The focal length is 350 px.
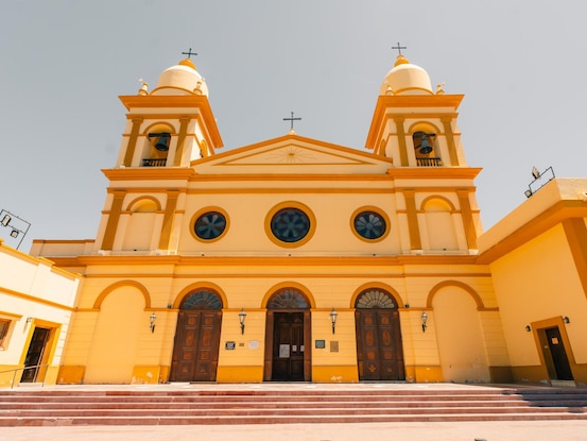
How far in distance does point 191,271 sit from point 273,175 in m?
6.06

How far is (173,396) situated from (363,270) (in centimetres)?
914

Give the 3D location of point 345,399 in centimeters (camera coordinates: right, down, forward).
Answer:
(145, 495, 976)

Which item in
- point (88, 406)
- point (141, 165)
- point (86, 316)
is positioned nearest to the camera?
point (88, 406)

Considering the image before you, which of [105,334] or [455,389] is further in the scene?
[105,334]

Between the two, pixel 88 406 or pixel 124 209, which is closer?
pixel 88 406

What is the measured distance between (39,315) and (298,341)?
1003 cm

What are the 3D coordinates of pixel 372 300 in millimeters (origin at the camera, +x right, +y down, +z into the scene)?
(3477, 3511, 15463)

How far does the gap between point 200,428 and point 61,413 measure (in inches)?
159

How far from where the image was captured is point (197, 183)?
59.1ft

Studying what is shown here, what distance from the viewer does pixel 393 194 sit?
17.5 m

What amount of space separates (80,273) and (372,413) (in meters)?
13.8

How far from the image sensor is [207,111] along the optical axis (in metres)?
20.5

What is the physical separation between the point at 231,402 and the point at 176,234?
921 cm

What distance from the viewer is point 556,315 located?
11.9 meters

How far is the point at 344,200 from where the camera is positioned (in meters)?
17.4

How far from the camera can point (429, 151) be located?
18669 mm

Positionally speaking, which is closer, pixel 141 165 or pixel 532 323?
pixel 532 323

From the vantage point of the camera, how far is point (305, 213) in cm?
1732

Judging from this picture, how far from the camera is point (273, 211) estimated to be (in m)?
17.3

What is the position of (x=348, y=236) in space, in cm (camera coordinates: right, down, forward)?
(263, 75, 1664)

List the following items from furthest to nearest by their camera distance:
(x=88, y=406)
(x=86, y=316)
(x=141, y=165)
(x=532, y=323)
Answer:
(x=141, y=165)
(x=86, y=316)
(x=532, y=323)
(x=88, y=406)

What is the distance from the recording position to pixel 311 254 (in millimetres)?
16327
